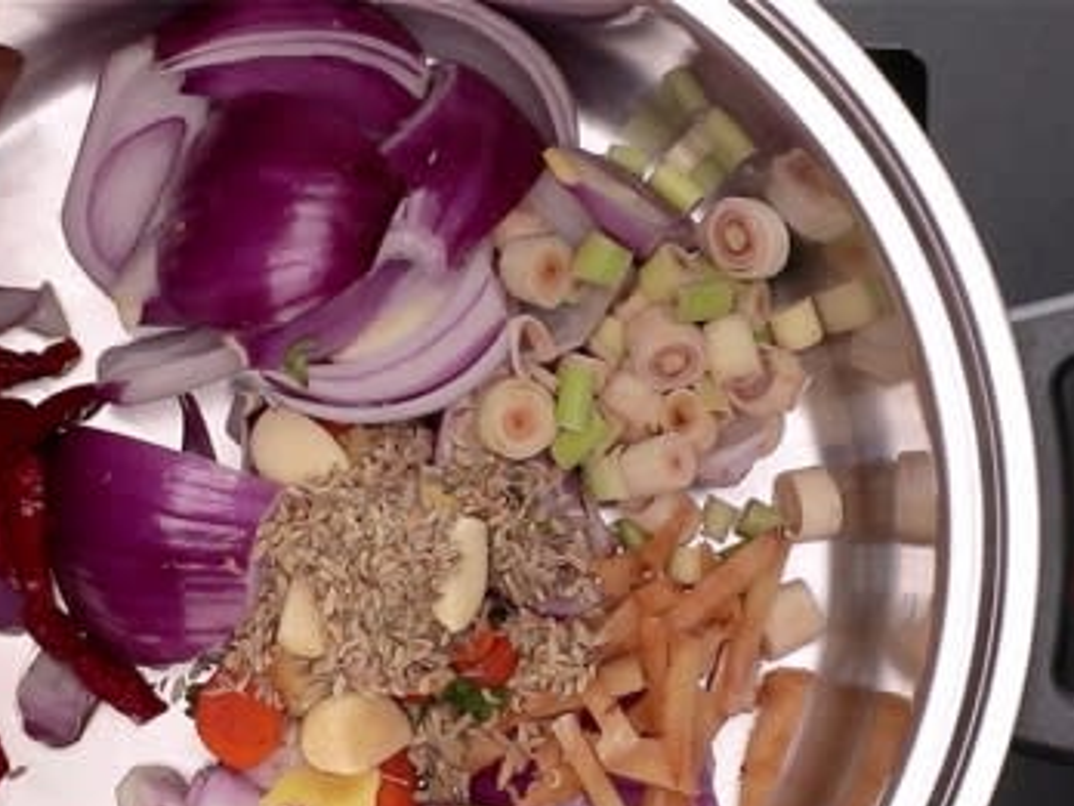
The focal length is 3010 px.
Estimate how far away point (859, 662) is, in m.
0.686
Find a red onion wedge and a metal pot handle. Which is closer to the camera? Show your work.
Red onion wedge: pixel (270, 214), depth ≈ 68.0 cm
Metal pot handle: pixel (1044, 693), depth ≈ 61.8 cm
Comparison: 61.8 < 68.0
Closer: metal pot handle
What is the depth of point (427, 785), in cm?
69.6
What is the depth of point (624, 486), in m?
0.701
